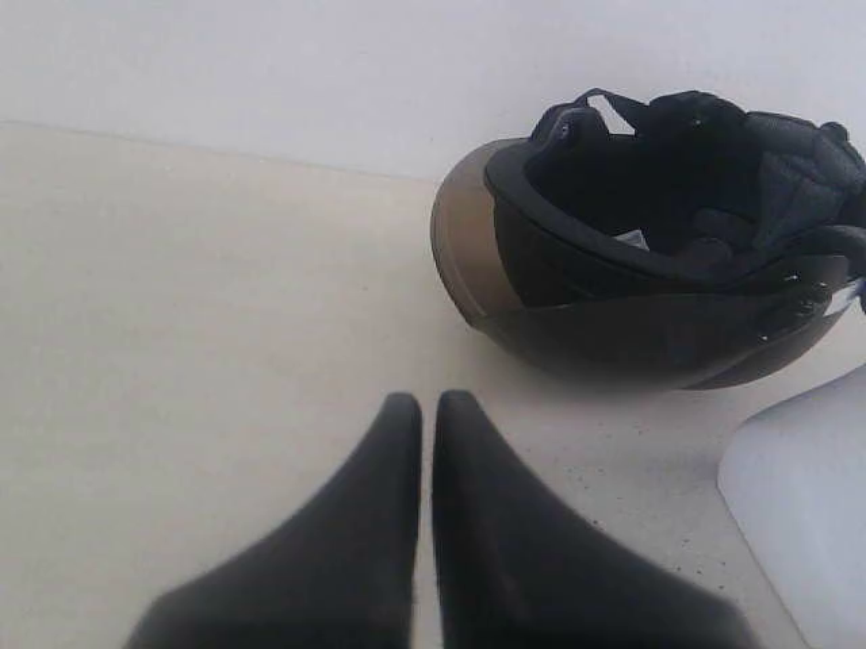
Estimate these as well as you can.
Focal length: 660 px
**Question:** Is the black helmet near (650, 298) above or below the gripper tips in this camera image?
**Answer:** above

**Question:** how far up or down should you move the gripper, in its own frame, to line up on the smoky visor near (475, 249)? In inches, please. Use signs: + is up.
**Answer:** -1.3

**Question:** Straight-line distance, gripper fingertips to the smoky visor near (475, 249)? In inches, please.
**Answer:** 9.9

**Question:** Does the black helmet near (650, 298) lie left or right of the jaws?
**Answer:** right

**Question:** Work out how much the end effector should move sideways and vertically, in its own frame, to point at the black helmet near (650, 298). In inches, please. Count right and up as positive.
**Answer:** (3.9, -1.4)

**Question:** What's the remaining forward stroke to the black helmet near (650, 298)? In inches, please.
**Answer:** 7.3

